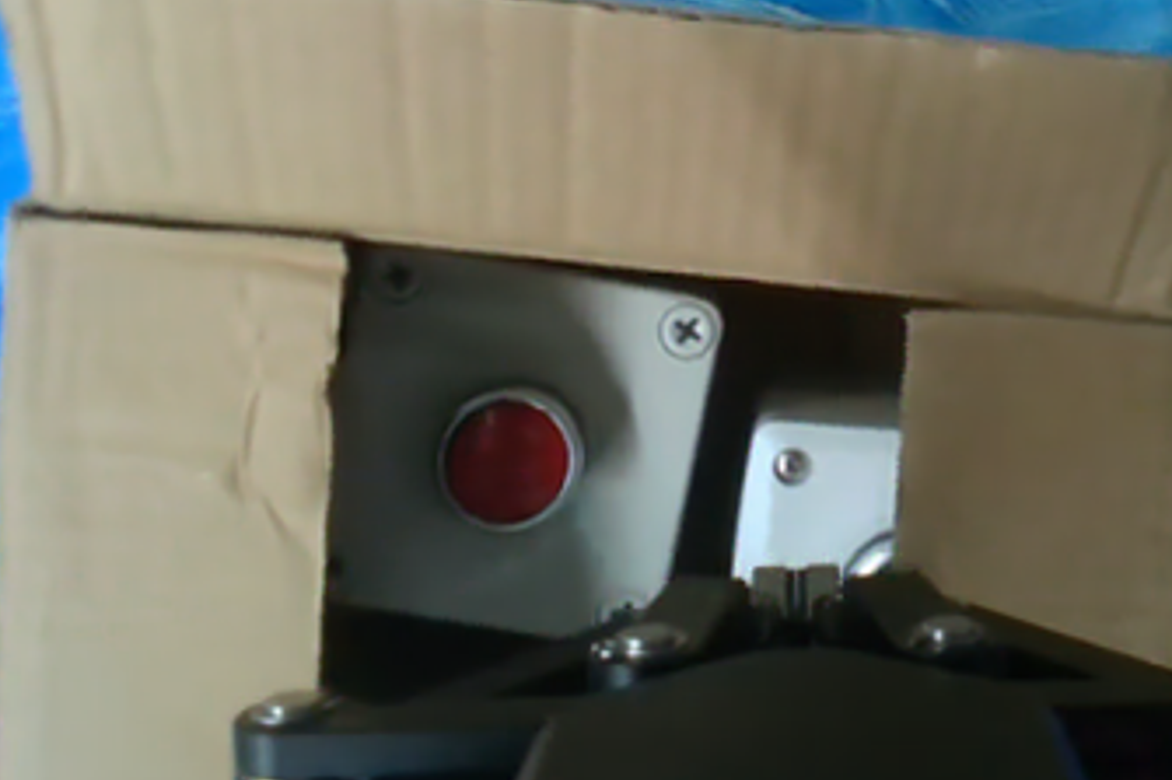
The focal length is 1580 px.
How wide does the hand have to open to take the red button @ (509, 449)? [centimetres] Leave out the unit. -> 2.6
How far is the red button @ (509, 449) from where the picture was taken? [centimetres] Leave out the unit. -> 31.3
